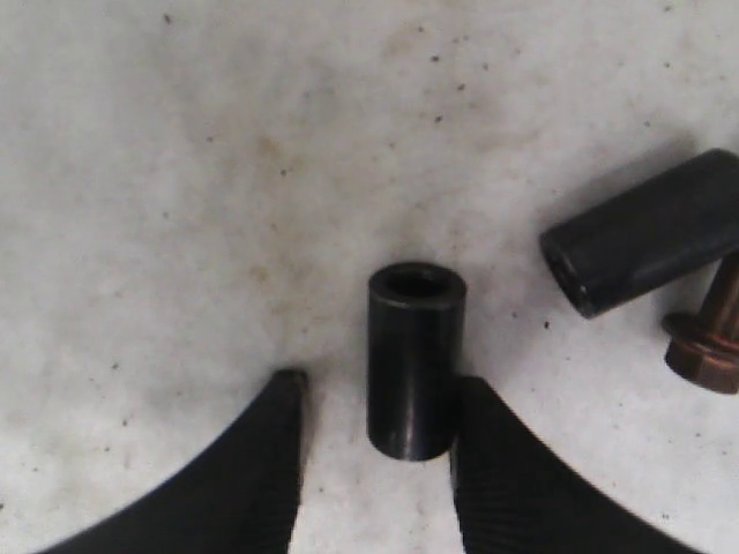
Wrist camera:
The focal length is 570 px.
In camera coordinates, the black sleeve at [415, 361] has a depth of 9.7 cm.
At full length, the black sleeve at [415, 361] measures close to 3.7 cm.
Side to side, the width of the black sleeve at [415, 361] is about 1.6 cm.
